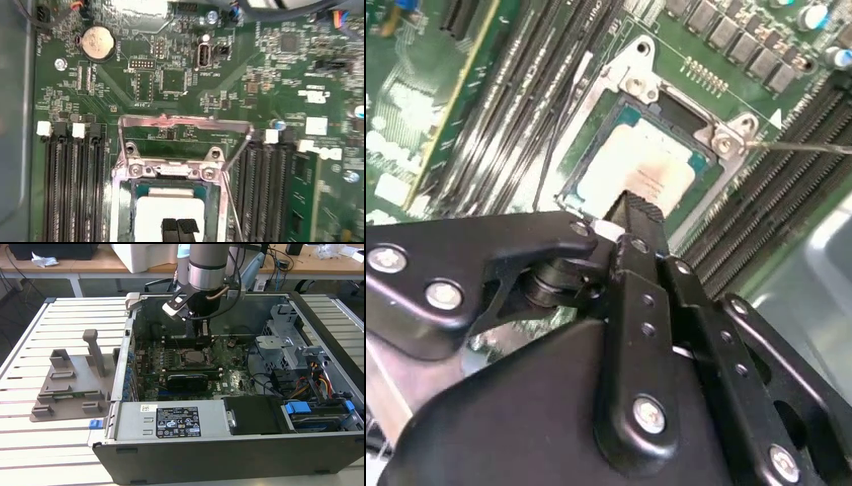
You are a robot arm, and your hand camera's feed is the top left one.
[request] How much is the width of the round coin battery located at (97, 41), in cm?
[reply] 2.1
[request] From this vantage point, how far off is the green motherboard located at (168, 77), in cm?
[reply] 19.4
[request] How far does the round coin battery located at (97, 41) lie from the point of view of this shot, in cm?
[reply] 18.5
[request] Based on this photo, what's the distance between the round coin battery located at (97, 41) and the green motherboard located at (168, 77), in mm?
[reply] 50
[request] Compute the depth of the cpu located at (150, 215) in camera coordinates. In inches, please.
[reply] 7.4
